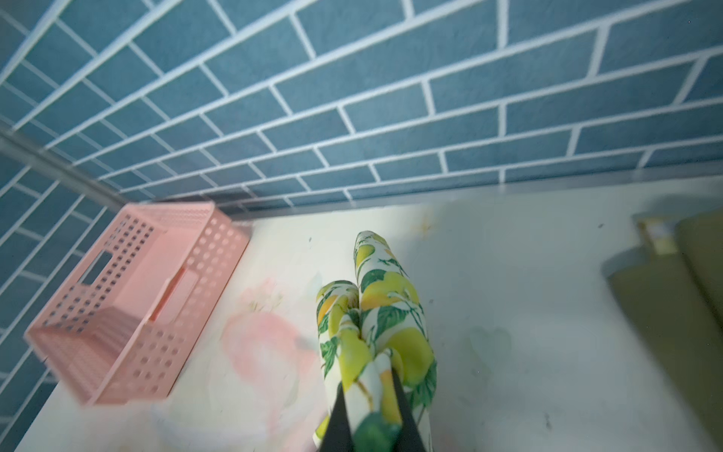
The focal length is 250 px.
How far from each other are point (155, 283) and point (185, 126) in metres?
0.310

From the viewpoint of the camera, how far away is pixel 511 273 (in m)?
0.243

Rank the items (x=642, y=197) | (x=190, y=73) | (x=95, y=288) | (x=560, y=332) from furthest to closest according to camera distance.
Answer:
(x=95, y=288)
(x=190, y=73)
(x=642, y=197)
(x=560, y=332)

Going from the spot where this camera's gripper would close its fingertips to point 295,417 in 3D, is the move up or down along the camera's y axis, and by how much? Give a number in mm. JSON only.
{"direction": "down", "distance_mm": 122}

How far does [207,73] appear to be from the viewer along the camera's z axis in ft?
0.896

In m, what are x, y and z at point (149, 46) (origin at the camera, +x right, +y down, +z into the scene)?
(-0.225, -0.182, 0.262)

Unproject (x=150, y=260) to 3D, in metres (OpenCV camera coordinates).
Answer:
(-0.459, 0.048, 0.536)

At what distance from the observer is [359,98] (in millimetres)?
260

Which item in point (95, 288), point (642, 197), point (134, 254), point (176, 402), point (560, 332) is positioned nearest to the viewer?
point (560, 332)

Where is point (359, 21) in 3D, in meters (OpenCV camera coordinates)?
(-0.006, -0.161, 0.204)

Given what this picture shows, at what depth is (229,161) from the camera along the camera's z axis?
0.397m

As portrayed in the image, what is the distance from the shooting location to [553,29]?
18.3 cm

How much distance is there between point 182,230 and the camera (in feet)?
1.743

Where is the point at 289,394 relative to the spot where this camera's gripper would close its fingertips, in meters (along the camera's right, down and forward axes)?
(-0.084, 0.109, 0.179)

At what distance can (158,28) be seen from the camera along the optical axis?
0.802 feet

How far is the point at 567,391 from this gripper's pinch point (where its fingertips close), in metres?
0.185

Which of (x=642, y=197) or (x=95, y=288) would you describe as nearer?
(x=642, y=197)

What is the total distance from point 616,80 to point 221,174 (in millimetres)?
502

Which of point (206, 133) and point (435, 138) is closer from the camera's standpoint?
point (435, 138)

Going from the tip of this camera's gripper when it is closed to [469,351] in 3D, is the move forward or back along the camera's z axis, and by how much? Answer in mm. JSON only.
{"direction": "forward", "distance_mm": 132}

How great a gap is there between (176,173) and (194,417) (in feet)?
1.211

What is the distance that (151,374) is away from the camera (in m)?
0.321

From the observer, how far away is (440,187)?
0.344 metres

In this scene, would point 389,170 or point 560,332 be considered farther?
point 389,170

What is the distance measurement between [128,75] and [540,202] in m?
0.484

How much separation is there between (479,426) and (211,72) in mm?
401

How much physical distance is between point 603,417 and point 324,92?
340mm
